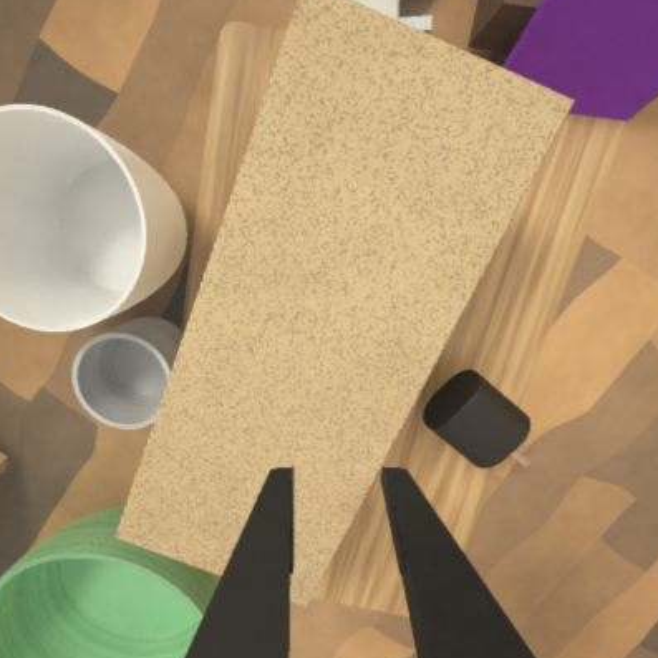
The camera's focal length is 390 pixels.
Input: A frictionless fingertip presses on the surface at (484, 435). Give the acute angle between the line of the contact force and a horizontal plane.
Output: About 89 degrees
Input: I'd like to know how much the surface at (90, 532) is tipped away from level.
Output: About 82 degrees
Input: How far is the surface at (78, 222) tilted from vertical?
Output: About 90 degrees
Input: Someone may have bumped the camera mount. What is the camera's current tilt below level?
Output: About 77 degrees
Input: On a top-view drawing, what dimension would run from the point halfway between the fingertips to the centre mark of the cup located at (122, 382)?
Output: About 115 mm
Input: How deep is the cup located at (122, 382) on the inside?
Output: About 40 mm
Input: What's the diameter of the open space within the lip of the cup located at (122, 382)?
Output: About 52 mm
